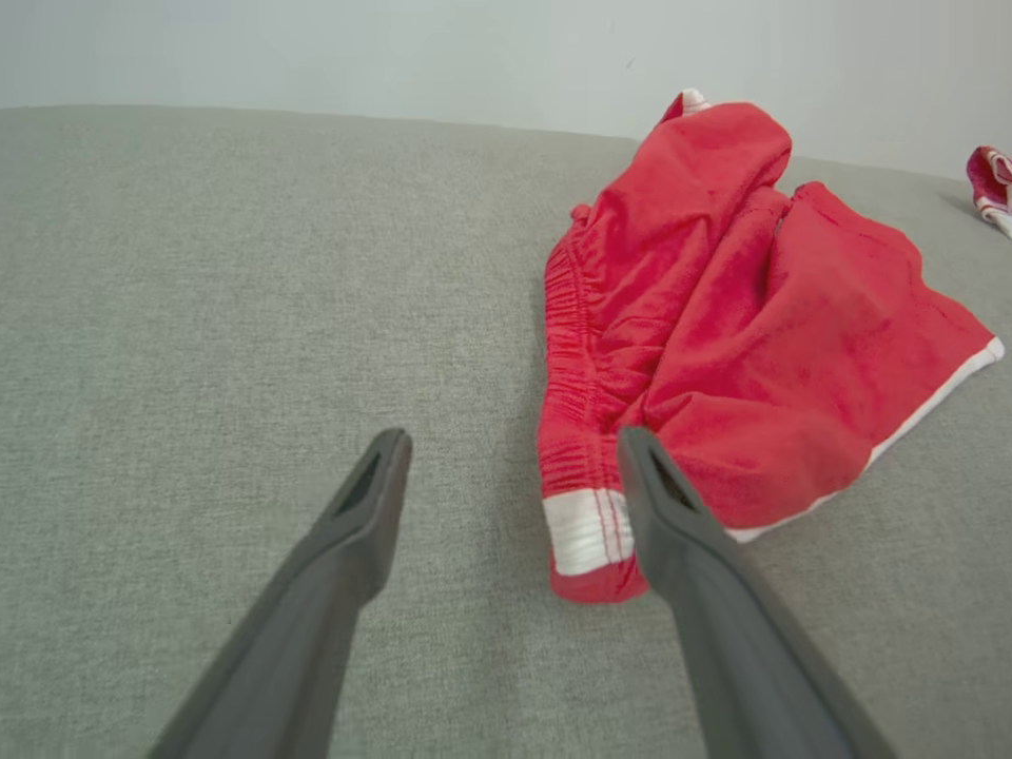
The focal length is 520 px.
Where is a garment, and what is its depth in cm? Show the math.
Position in the image: (756, 335)
Endpoints: (567, 232), (813, 506)
Size in the image = √((813 - 567)² + (506 - 232)²) = 368 px
Actual size ≈ 13.5 cm
Depth = focal length · actual size / size in the image = 520 · 13.5 / 368 = 19.1 cm
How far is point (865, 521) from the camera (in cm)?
18.9
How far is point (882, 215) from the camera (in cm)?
37.3
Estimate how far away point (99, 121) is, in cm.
31.9
